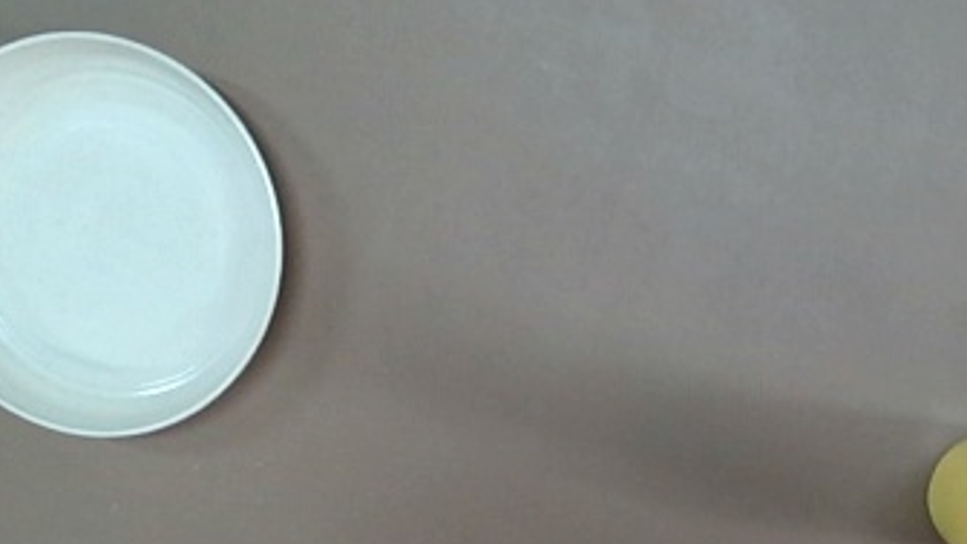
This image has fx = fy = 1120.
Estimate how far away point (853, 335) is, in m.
0.551
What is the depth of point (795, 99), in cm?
53.4
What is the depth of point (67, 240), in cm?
56.9
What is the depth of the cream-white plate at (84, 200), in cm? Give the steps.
Real size ≈ 19.7 cm
Opposite edges: (90, 35), (90, 433)
Apparent size = 433 - 35 = 398 px
Distance = focal length · real size / apparent size = 1120 · 19.7 / 398 = 55.4 cm
